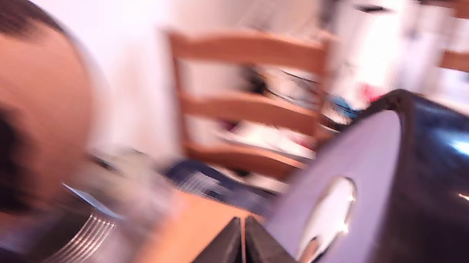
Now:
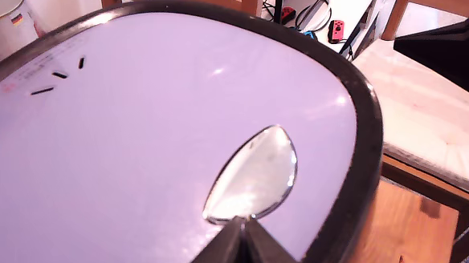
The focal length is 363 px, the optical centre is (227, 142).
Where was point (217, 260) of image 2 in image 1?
on the gripper
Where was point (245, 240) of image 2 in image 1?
on the gripper
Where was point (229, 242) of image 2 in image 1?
on the gripper
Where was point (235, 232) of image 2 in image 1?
on the gripper
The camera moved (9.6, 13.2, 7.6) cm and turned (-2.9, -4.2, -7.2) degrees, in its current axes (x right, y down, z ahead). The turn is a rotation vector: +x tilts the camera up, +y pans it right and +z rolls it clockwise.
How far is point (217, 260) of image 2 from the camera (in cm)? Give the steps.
Match in image 1: it moves with the camera, so can't triangulate
Depth ≈ 9.7 cm
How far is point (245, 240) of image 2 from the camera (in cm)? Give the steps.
Match in image 1: it moves with the camera, so can't triangulate
Depth ≈ 11.5 cm
